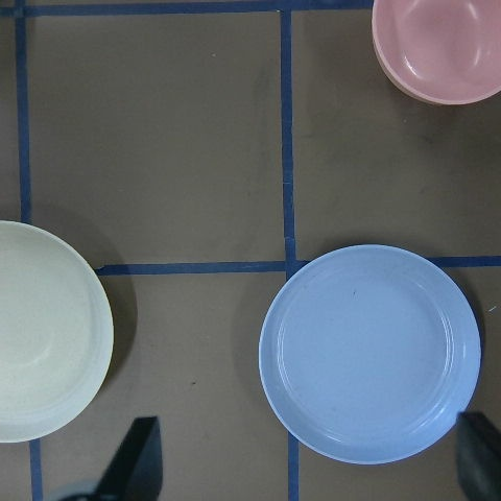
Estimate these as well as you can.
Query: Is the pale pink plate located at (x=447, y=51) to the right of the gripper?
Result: Yes
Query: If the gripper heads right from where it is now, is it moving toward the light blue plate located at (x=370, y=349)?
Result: Yes
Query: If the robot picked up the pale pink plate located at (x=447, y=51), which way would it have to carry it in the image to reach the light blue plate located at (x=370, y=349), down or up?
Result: Down
